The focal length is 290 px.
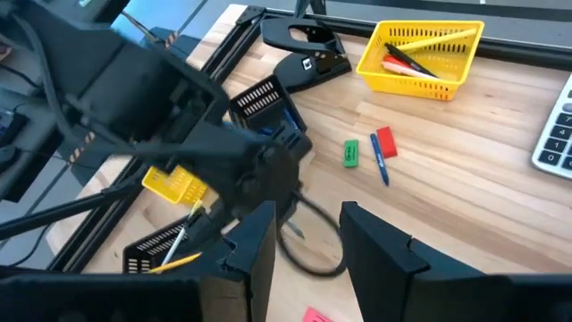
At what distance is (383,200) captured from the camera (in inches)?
16.11

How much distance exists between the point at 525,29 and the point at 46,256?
1.918 m

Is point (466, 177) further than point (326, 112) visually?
No

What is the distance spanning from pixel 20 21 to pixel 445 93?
0.475 m

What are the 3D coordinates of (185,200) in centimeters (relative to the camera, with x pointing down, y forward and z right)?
(6.6, 50.6, -17.1)

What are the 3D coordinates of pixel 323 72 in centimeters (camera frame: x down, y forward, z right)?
(-16.8, 54.0, 7.6)

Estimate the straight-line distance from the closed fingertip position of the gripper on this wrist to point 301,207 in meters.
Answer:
0.350

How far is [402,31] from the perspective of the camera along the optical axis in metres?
0.475

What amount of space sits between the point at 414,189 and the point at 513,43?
0.259 meters

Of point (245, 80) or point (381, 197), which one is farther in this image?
point (245, 80)

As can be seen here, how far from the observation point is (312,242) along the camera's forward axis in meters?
0.423

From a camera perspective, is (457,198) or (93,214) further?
(93,214)

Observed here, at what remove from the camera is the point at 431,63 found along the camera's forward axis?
46.8 cm

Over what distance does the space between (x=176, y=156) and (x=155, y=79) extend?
0.058m

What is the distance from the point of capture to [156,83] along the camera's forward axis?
8.39 inches

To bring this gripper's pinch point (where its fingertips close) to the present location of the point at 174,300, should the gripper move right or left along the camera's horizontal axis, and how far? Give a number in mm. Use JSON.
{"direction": "left", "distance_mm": 24}

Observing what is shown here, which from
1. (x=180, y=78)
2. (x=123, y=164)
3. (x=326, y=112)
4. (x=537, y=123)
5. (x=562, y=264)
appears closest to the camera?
(x=180, y=78)

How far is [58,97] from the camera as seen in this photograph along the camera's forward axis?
0.664ft

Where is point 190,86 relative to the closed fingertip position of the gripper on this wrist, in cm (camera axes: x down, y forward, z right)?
(-7.9, 12.0, -8.4)

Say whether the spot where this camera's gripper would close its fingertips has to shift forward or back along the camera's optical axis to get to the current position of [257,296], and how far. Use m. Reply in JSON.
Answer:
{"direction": "back", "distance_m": 0.037}

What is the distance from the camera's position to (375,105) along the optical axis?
0.483m

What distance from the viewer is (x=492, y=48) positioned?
1.394 ft

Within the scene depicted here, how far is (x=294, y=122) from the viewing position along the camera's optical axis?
526 mm

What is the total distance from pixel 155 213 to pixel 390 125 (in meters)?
0.469

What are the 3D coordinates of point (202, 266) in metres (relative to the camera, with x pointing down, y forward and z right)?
(0.021, 0.059, -0.017)

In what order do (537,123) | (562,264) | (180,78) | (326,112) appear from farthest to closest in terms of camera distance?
(326,112)
(537,123)
(562,264)
(180,78)

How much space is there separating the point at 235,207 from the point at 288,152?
0.060 meters
